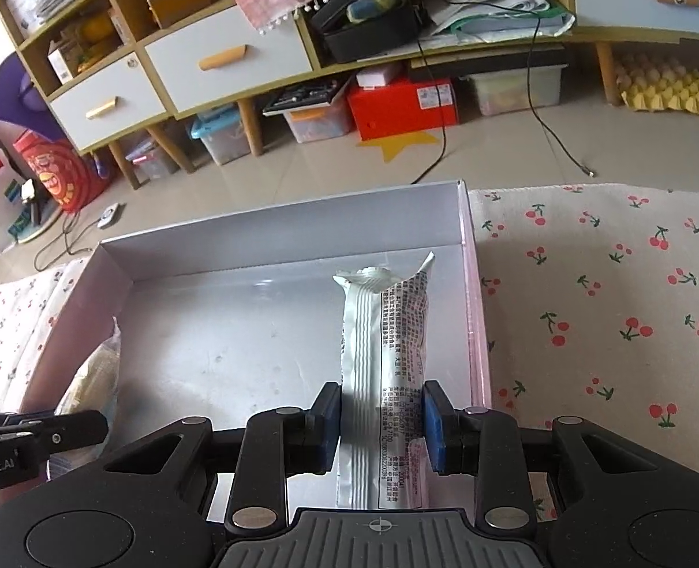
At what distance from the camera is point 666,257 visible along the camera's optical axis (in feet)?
0.630

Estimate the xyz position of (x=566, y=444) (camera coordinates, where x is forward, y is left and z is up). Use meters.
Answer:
(0.073, -0.042, -0.032)

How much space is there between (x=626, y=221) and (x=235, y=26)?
84.9 cm

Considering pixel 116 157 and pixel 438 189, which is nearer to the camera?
pixel 438 189

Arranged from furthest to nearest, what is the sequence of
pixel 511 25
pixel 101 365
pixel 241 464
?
pixel 511 25
pixel 101 365
pixel 241 464

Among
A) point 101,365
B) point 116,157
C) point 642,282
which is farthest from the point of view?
point 116,157

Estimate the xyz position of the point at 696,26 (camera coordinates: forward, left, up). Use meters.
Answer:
(0.556, -0.713, 0.552)

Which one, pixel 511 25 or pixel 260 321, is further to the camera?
pixel 511 25

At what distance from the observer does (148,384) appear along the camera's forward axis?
9.43 inches

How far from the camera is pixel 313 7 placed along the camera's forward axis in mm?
729

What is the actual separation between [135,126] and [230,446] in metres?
1.146

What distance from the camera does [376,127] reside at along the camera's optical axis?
0.926 meters

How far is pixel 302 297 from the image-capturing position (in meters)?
0.247

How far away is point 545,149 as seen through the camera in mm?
768

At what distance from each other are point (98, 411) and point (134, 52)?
94.8 cm

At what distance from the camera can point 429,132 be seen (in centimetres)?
90.5

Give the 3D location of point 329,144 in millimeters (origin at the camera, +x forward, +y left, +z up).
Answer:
(994, 51, 332)

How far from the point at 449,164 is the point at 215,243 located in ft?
2.155

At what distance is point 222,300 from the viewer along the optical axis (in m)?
0.265

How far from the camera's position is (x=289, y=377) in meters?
0.216

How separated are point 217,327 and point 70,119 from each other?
1125 millimetres

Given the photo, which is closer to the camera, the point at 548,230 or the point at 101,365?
the point at 101,365

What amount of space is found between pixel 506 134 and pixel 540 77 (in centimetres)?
15.8
